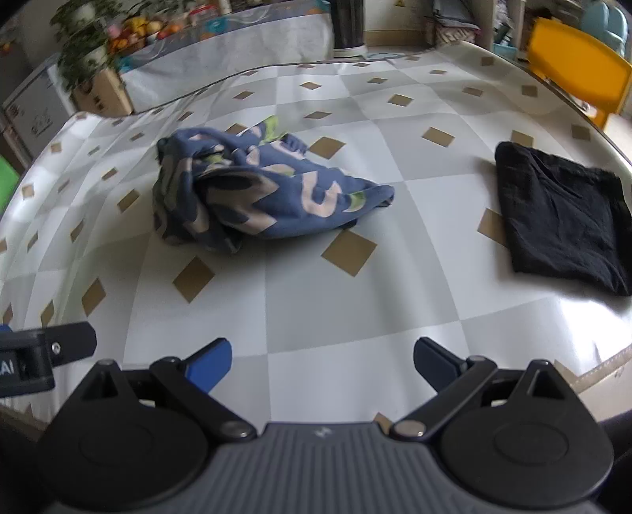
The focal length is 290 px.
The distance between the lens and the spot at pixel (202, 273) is 308mm.
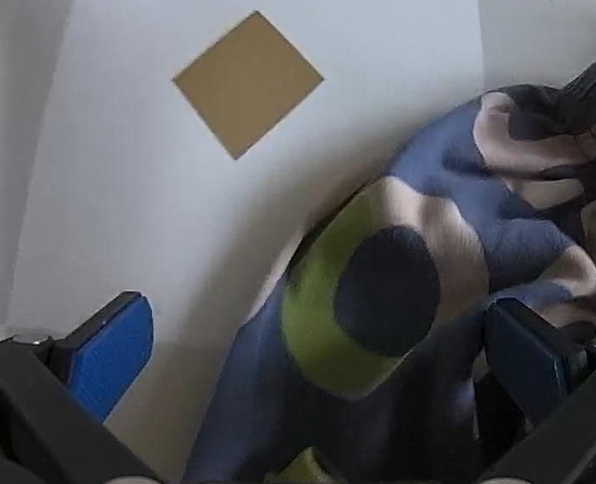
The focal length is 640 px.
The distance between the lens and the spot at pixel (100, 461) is 71mm.
